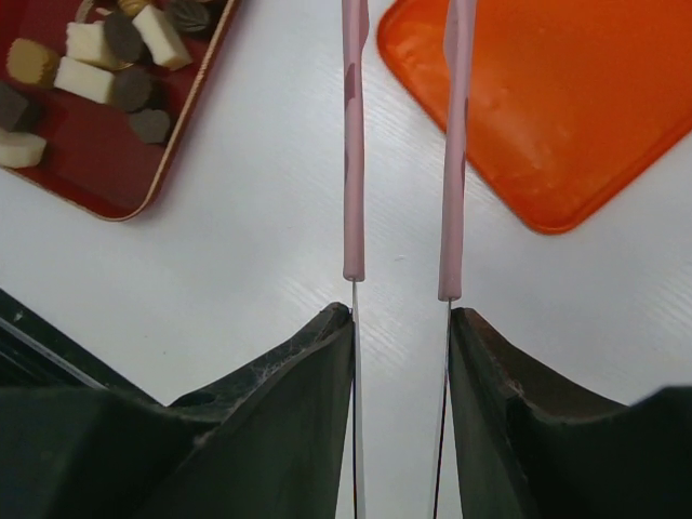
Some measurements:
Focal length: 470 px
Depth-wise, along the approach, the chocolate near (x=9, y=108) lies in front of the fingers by 19.5cm.
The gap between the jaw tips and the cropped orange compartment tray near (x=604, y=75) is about 23.9cm.
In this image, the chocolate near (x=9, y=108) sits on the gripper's left.
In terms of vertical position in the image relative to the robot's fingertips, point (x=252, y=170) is further up.
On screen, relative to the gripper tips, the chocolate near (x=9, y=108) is higher.
